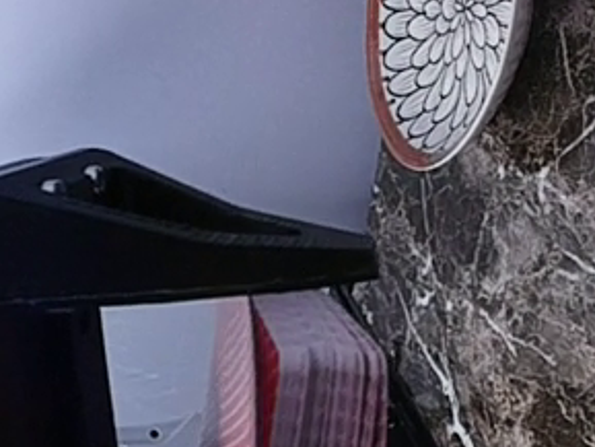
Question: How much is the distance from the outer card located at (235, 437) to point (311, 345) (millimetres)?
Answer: 39 mm

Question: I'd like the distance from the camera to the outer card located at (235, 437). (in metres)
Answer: 0.131 m

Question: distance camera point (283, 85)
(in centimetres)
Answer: 59.7 cm

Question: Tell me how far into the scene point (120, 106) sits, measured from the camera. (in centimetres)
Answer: 57.2 cm

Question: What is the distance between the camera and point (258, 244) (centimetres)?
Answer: 12.7 cm

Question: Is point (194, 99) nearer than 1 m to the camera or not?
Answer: yep

